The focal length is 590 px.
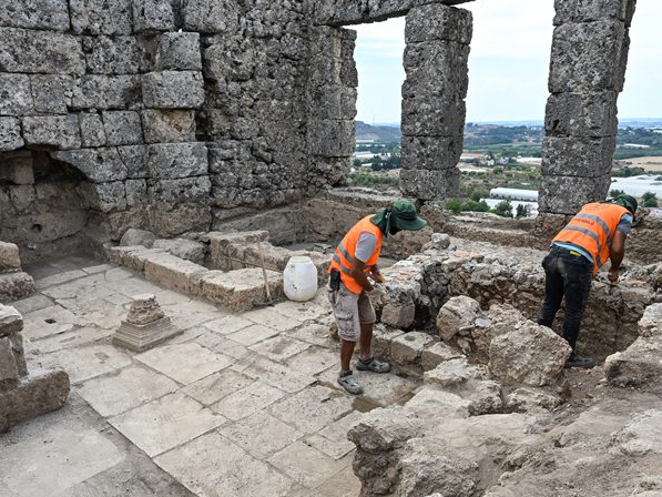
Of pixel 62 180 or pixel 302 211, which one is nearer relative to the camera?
pixel 62 180

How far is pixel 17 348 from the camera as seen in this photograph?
4399 mm

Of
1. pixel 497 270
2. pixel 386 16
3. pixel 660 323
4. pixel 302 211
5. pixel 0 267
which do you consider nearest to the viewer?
pixel 660 323

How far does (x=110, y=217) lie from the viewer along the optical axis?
8.72 meters

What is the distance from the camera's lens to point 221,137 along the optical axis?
30.8ft

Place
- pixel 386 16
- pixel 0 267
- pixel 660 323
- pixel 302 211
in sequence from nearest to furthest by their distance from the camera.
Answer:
1. pixel 660 323
2. pixel 0 267
3. pixel 386 16
4. pixel 302 211

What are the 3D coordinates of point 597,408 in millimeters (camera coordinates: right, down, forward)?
(1401, 853, 3182)

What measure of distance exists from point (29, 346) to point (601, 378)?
507 cm

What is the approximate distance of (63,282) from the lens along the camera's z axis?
7.77m

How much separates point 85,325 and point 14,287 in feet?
4.80

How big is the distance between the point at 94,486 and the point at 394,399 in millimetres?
2287

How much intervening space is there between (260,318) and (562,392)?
132 inches

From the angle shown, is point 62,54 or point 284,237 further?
point 284,237

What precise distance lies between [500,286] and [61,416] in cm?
420

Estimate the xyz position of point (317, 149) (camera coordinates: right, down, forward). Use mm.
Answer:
(-251, -1677, 10201)

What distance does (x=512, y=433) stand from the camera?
315 cm

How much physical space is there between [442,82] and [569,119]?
178 centimetres

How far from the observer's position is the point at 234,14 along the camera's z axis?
896cm

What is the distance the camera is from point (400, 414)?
11.5ft

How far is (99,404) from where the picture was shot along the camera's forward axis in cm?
467

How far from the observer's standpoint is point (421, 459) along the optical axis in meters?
2.92

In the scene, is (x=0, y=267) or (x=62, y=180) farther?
(x=62, y=180)

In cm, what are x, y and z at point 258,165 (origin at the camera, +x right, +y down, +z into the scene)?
(-120, -134, 975)
